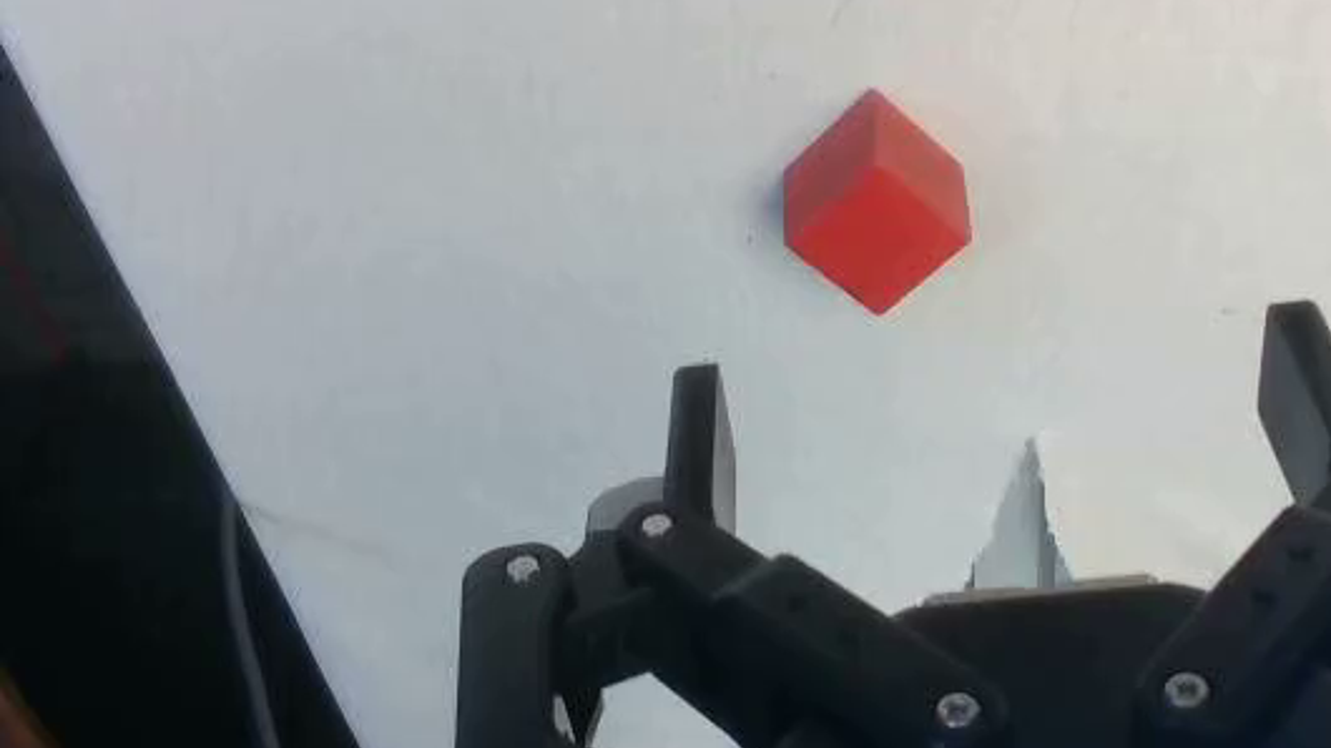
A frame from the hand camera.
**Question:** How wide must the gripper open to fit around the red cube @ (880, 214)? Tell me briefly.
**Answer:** roughly 7 cm

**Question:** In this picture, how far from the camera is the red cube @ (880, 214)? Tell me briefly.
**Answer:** That's 54 cm.

